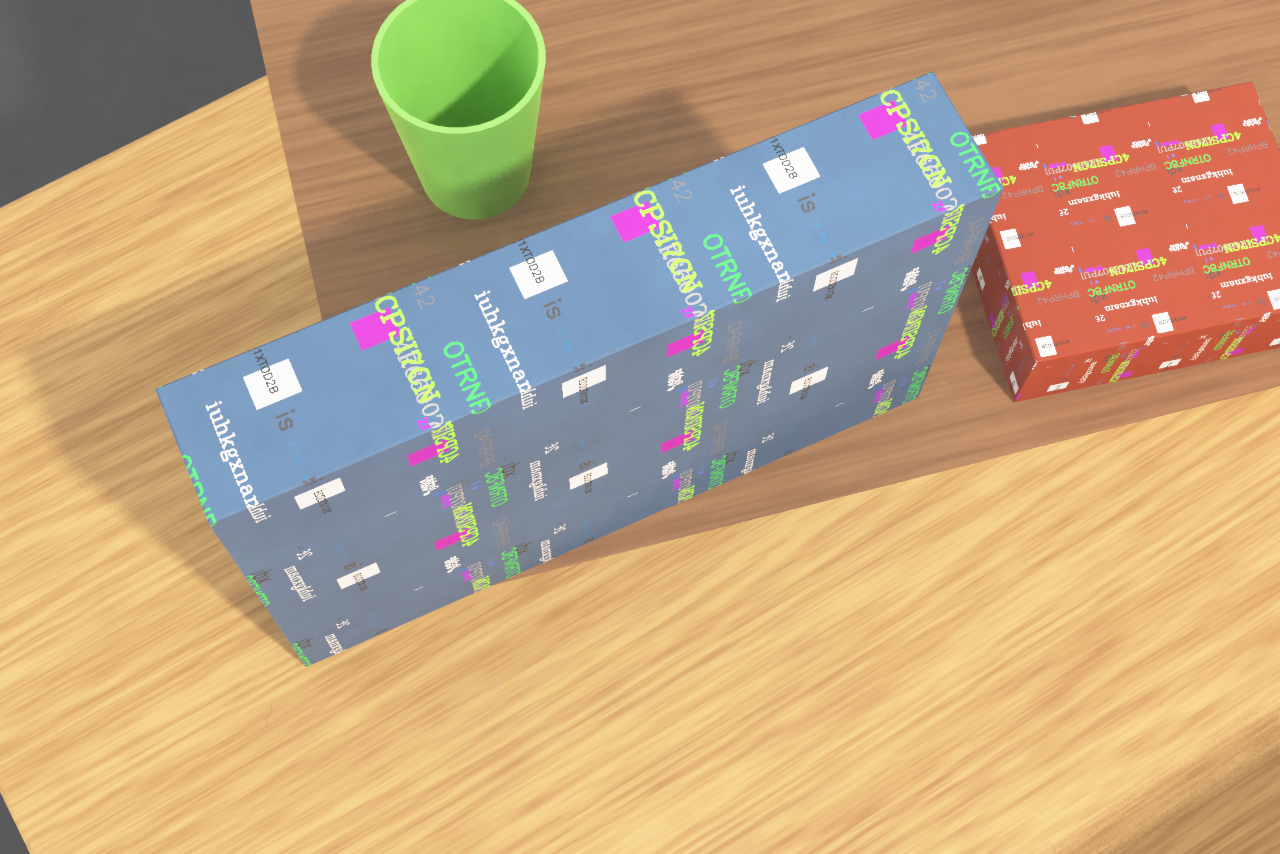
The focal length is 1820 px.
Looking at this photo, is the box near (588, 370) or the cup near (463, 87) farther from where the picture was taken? the cup
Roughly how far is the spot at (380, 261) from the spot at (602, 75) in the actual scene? about 14.9 centimeters
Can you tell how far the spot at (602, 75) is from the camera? about 91.8 centimeters
